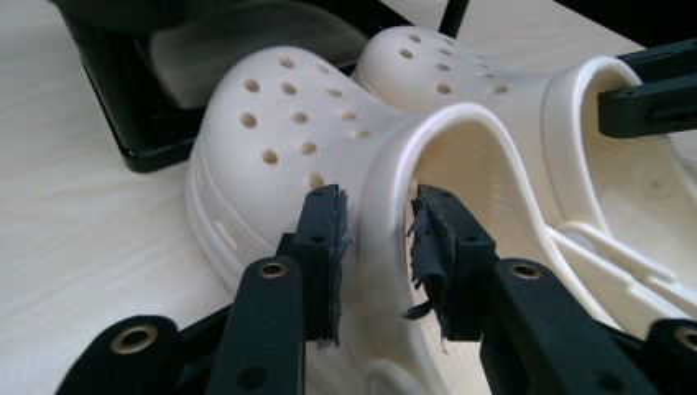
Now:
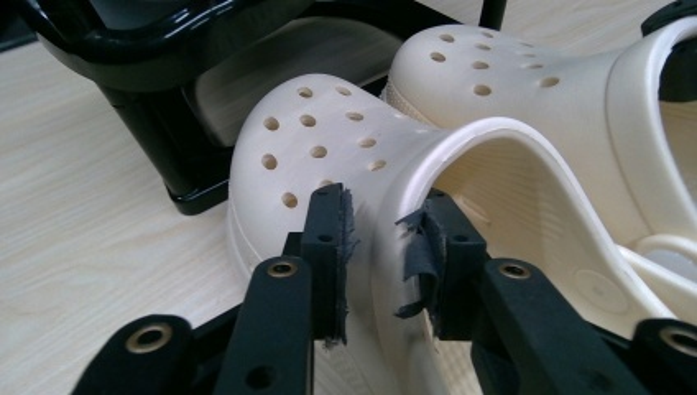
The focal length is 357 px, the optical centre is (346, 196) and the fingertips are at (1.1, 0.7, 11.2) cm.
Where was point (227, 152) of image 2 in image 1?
[186, 113]
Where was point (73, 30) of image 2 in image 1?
out of view
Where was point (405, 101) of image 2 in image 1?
[372, 90]
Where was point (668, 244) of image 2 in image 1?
[576, 229]
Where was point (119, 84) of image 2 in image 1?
[90, 16]
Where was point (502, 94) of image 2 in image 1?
[460, 94]
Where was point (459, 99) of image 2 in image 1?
[423, 94]
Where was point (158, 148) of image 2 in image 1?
[118, 96]
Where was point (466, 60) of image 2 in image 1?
[430, 60]
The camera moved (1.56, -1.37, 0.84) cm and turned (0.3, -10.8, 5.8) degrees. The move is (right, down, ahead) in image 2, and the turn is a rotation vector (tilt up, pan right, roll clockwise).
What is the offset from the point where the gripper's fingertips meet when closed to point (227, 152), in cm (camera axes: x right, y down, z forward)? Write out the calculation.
In image 1: (186, 113)
Lens distortion: small
Corrected for the turn = (186, 113) rotated by (-0.3, 10.8, -5.8) degrees = (255, 132)
Shift in x = 255 - 227 = 28 px
Pixels from centre = 255 - 346 = -91 px
Depth = (focal length * move right - pixels from centre * move ahead) / shift = (357 * 1.56 - (-91) * 0.84) / 28 = (556.92 - (-76.44)) / 28 = 633.36 / 28 = 22.6 cm
Right of the camera = (x - centre x) * depth / focal length = (227 - 346) * 22.6 / 357 = -7.5 cm
Down from the camera = (y - centre y) * depth / focal length = (152 - 196) * 22.6 / 357 = -2.8 cm
From the fingertips = (right, down, depth) - fingertips = (-7.5, -2.8, 22.6) - (1.1, 0.7, 11.2) = (-8.6, -3.5, 11.4) cm
Between the fingers? no
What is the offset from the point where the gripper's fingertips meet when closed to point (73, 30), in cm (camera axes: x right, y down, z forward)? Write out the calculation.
In image 1: out of view, so can't triangulate
Estimated depth ~ 13.6 cm
Right of the camera = (x - centre x) * depth / focal length = (73 - 346) * 13.6 / 357 = -10.4 cm
Down from the camera = (y - centre y) * depth / focal length = (30 - 196) * 13.6 / 357 = -6.3 cm
From the fingertips = (right, down, depth) - fingertips = (-10.4, -6.3, 13.6) - (1.1, 0.7, 11.2) = (-11.5, -7.0, 2.4) cm
Between the fingers? no
